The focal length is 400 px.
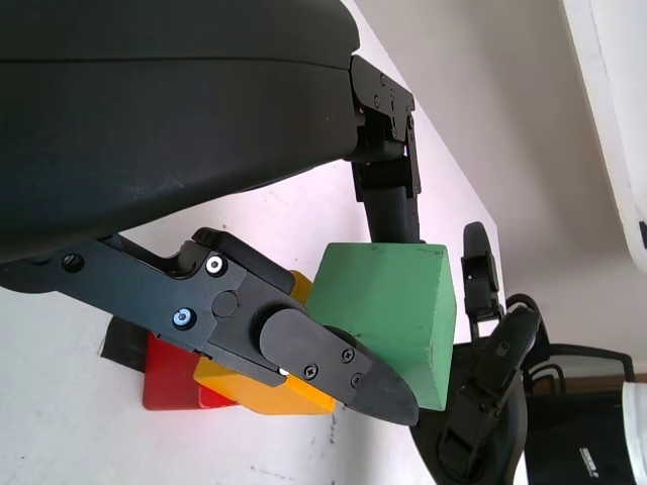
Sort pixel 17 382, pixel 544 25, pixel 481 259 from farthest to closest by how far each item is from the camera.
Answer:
pixel 544 25 → pixel 481 259 → pixel 17 382

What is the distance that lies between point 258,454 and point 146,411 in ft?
0.260

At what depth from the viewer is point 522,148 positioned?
65.2 cm

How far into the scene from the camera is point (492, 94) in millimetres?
583

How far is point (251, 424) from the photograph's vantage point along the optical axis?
0.802 feet

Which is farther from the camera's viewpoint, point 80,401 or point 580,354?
point 580,354

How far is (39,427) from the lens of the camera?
0.165 m

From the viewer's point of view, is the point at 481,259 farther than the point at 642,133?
No

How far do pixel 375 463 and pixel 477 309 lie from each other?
0.163 meters

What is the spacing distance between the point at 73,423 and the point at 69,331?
4.1 centimetres

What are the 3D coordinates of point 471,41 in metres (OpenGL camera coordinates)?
(0.198, 0.262, -0.523)

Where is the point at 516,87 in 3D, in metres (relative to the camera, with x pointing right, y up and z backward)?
(0.278, 0.218, -0.565)

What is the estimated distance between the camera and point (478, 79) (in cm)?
56.7

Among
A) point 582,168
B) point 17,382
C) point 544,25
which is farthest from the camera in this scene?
point 582,168

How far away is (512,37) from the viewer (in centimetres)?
50.9

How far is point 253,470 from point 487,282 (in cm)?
18.8

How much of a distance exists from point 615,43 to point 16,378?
63.2 cm

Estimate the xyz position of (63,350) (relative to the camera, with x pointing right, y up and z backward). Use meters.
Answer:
(-0.119, -0.051, -0.179)

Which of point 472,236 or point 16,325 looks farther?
point 472,236

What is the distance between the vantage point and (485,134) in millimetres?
644

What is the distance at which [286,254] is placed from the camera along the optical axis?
11.96 inches

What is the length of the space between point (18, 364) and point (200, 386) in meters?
0.076

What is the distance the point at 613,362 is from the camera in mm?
815
